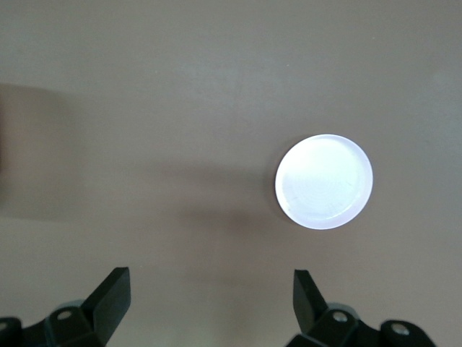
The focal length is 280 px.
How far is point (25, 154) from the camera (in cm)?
54.0
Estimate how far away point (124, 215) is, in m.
0.56
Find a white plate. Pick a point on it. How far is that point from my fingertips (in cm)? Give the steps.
Where the fingertips would meet: pixel (214, 276), depth ≈ 16.4 cm
White plate: pixel (324, 183), depth ≈ 54.6 cm
Ahead = object depth - fingertip depth = 54.6 - 16.4 = 38.2 cm
Right of the fingertips ≈ 19.0 cm
Down from the fingertips ≈ -4.3 cm
Straight-line distance = sqrt(ahead^2 + right^2 + down^2) = sqrt(38.2^2 + 19.0^2 + (-4.3)^2) = 42.9 cm
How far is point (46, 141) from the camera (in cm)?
53.6
